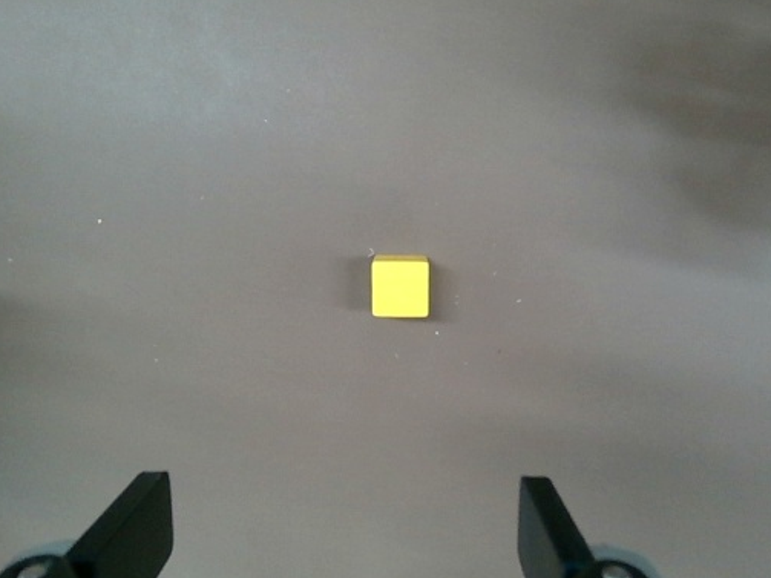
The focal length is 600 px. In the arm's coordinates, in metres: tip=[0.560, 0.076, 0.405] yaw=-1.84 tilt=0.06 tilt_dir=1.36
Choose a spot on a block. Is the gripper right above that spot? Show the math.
Block: at (399, 287)
Spot straight below the gripper: (399, 294)
Error right in the picture ≈ -0.001 m
Error up in the picture ≈ 0.006 m
Picture right, in the arm's axes = (cos(yaw), sin(yaw)) = (cos(-1.84), sin(-1.84)) = (-0.266, -0.964)
Picture up, in the arm's axes = (-sin(yaw), cos(yaw)) = (0.964, -0.266)
Move = error right × picture right + error up × picture up = -0.001 × (-0.266, -0.964) + 0.006 × (0.964, -0.266) = (0.006, -0.001) m
Goal = tip + move = (0.560, 0.076) + (0.006, -0.001) = (0.566, 0.075) m
Distance to move = √(0.006² + (-0.001)²) = 0.006 m
Lined up (within 0.02 m)? 0.006 < 0.02, so yes
